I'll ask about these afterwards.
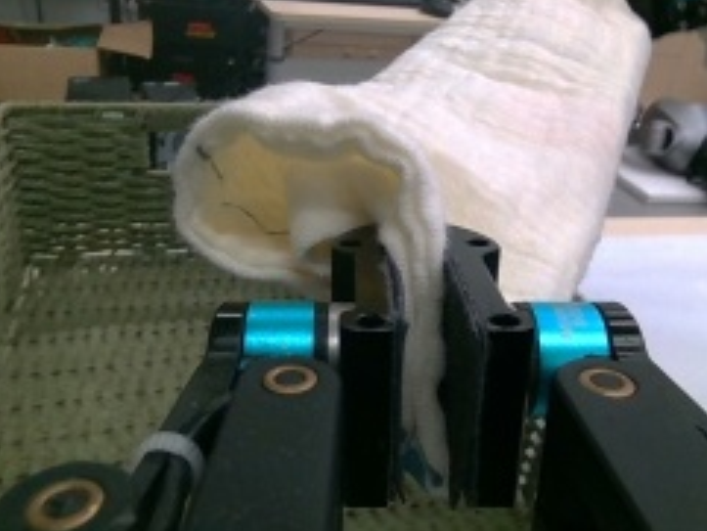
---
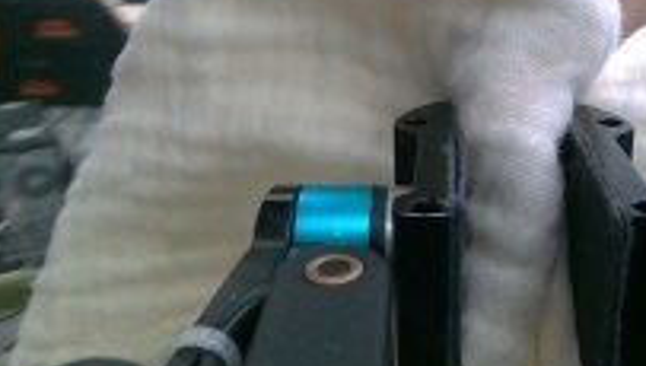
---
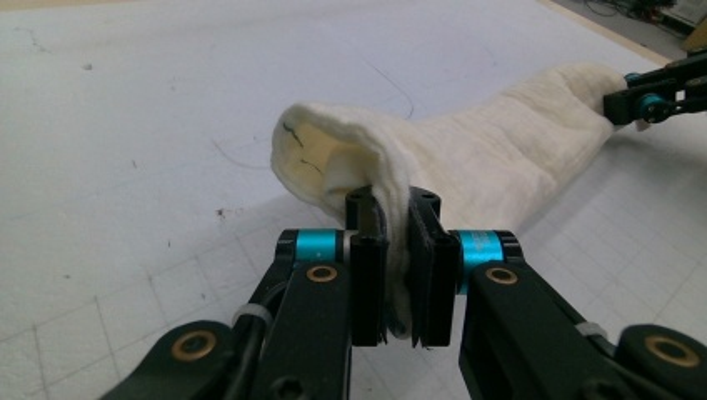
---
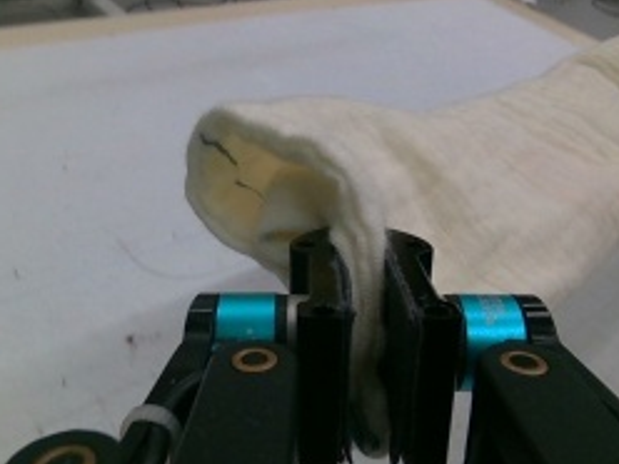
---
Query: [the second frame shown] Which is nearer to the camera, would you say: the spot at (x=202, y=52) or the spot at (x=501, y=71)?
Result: the spot at (x=501, y=71)
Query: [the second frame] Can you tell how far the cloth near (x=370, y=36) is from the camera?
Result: approximately 14 centimeters
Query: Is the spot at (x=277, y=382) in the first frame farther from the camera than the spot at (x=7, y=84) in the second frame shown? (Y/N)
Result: N
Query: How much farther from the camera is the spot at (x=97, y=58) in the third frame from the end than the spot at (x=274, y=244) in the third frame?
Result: 249 centimeters
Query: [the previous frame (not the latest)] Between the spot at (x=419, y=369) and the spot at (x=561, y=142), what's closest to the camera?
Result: the spot at (x=419, y=369)
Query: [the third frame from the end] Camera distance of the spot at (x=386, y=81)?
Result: approximately 14 centimeters
